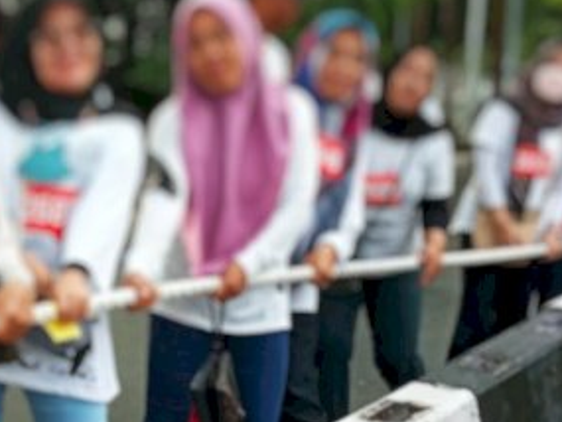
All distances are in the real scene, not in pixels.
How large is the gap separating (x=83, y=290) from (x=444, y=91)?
20.3 metres

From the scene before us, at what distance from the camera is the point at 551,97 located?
4.83m

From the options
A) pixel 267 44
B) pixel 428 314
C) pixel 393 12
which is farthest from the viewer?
pixel 393 12

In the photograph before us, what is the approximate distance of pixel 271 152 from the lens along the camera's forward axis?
3.01m

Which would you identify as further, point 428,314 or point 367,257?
point 428,314

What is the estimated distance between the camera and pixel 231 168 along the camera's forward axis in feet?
9.74

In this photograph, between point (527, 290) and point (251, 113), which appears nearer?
point (251, 113)

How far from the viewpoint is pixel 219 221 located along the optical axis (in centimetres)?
304

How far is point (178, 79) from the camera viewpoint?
118 inches

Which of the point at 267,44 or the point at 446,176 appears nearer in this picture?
the point at 267,44

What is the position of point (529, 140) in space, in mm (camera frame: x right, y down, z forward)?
(1032, -291, 4846)

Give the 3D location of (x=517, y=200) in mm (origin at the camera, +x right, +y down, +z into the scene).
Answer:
(1003, -46, 4948)

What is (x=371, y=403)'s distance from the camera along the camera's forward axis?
297 cm

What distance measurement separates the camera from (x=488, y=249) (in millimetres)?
4915

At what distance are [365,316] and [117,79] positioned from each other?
12884mm

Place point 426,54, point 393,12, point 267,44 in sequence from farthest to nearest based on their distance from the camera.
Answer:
point 393,12, point 426,54, point 267,44

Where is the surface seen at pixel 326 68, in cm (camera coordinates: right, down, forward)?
(14, -45, 367)

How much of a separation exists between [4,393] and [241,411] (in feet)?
1.94

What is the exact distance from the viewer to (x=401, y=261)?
389cm

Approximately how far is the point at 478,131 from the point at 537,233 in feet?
1.67

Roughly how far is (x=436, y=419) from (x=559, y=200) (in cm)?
257

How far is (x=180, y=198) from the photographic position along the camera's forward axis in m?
2.91

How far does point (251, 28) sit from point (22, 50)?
636 millimetres
